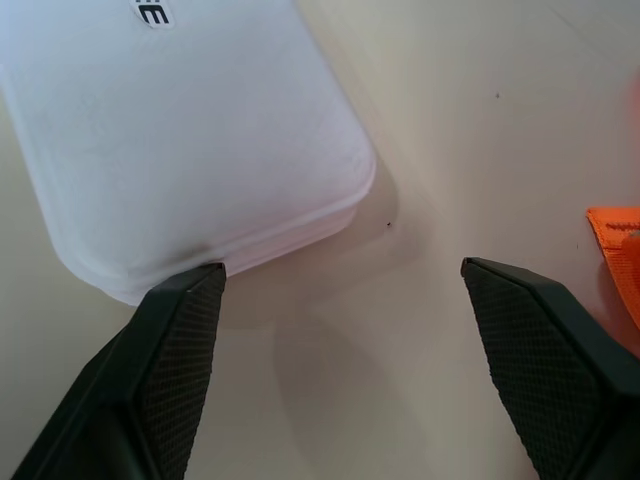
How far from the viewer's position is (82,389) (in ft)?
0.186

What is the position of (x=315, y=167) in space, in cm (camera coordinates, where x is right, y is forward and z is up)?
(0.0, 10.1, 1.8)

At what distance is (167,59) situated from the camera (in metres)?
0.102

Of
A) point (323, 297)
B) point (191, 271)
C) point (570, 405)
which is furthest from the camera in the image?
point (323, 297)

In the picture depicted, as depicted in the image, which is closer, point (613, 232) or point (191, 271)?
point (191, 271)

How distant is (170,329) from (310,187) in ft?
0.164

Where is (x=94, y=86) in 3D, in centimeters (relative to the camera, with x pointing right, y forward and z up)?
(-5.4, 9.5, 3.7)

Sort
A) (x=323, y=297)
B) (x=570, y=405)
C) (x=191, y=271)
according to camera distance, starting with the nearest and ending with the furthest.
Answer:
1. (x=570, y=405)
2. (x=191, y=271)
3. (x=323, y=297)

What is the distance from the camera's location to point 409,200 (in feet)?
0.446

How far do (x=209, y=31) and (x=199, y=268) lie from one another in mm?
65

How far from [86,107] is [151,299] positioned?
0.175ft

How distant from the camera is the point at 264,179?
98mm

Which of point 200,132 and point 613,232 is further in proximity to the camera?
point 613,232

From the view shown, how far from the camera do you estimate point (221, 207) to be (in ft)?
0.304

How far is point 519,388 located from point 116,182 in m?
0.094

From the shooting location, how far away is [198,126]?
0.320 feet

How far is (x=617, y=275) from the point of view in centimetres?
14.3

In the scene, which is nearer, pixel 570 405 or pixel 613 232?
pixel 570 405

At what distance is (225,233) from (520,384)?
0.225 feet

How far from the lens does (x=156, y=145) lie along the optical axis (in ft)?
0.301

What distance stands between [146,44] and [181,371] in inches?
3.35

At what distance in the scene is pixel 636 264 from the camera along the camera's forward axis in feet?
0.462

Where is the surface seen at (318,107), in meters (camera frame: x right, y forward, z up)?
(0.001, 0.106, 0.036)
